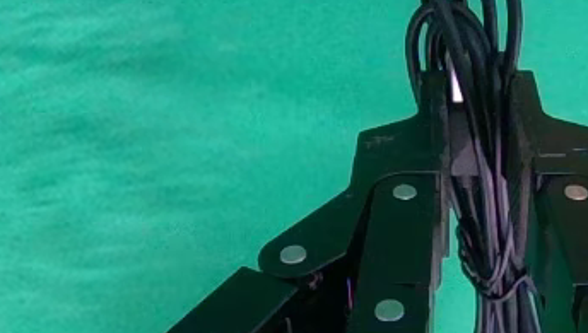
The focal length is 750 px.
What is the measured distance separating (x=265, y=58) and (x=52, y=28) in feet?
0.240

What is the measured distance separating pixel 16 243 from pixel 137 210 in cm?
4.2

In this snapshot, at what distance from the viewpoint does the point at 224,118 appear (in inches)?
11.35

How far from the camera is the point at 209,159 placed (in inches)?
11.48

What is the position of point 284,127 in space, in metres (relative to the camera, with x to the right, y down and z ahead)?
(-0.003, -0.015, 0.293)

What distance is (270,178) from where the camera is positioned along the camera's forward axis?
29.7cm

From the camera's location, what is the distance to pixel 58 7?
0.269 metres

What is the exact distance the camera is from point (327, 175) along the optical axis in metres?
0.301

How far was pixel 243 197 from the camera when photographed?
29.8 centimetres

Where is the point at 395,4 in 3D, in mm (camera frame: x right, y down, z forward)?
(40, -64, 287)

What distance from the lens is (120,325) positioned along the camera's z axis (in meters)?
0.304

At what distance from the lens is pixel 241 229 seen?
0.301 metres

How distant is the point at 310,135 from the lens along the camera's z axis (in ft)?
0.968

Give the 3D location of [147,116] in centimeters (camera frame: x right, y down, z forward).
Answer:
(-5.1, -1.9, 28.4)

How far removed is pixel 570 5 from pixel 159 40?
167 mm
